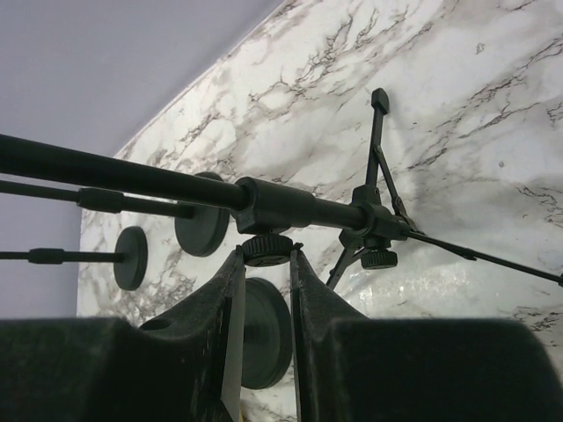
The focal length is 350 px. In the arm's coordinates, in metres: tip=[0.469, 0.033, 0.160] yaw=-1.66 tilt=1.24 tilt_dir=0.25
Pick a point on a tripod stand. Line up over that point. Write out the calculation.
Tripod stand: pixel (289, 209)
Spot straight below the gripper: (379, 268)
Offset right in the picture ~ 0.009 m (measured parallel to the ground, though from here the point appears left of the landing spot)
Offset up in the picture ~ 0.021 m
Picture right, in the arm's axes = (cos(yaw), sin(yaw)) = (cos(-1.66), sin(-1.66)) = (-0.089, -0.996)
Picture up, in the arm's axes = (-sin(yaw), cos(yaw)) = (0.996, -0.089)
Move = offset right * picture right + offset up * picture up = 0.009 * (-0.089, -0.996) + 0.021 * (0.996, -0.089) = (0.020, -0.011) m
Target = tip + move = (0.469, 0.033) + (0.020, -0.011) = (0.489, 0.022) m
Distance to move = sqrt(0.020**2 + (-0.011)**2) = 0.023 m
Lined up to begin with (within 0.02 m)? 0.023 >= 0.02, so no
